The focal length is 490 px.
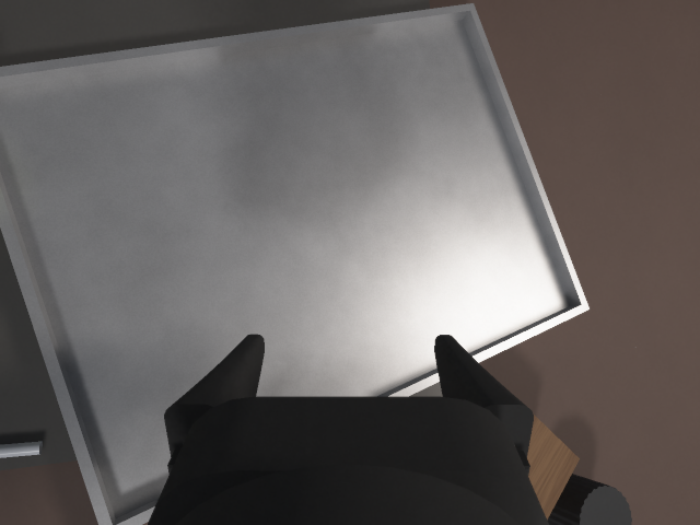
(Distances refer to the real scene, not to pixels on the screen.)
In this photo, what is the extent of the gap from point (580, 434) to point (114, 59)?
12.89 inches

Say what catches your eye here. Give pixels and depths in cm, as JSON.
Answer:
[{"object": "tray", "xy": [268, 222], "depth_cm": 24.6}, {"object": "cap", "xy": [590, 504], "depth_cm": 25.5}]

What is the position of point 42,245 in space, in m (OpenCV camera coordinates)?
(-0.134, -0.007, 0.211)

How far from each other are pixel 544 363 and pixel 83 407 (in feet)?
0.815

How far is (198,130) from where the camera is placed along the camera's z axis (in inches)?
9.53

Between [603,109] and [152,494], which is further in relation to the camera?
[603,109]

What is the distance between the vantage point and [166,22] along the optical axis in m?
0.248

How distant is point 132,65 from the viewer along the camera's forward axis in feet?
0.765

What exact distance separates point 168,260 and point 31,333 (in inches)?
2.49

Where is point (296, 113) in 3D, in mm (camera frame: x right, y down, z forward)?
(-29, -80, 261)

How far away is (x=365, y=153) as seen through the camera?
27.1 centimetres

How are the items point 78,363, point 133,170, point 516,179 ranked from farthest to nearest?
point 516,179, point 133,170, point 78,363

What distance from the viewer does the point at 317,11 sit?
279 mm

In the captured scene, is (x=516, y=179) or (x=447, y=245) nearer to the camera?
(x=447, y=245)

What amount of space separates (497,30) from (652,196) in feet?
0.535

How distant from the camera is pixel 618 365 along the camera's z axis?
315mm

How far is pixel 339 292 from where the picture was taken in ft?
0.830

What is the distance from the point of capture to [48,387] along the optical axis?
20.6cm
